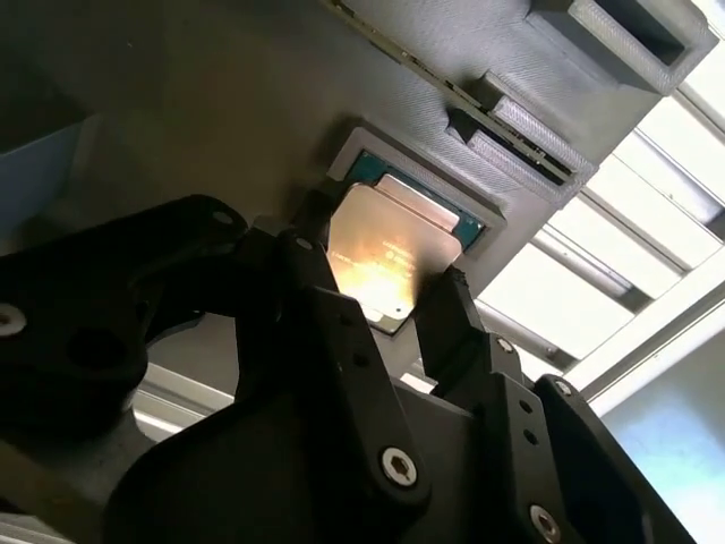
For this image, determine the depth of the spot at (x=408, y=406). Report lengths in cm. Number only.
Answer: 8.5
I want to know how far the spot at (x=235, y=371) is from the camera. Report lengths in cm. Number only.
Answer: 19.2
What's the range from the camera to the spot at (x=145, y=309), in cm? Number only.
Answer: 8.3
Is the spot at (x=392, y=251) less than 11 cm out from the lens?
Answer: No.
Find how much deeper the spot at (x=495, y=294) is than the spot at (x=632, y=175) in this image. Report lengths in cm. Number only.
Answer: 2.5
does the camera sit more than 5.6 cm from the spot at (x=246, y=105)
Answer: Yes.
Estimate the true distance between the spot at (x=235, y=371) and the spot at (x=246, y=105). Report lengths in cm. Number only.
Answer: 11.1
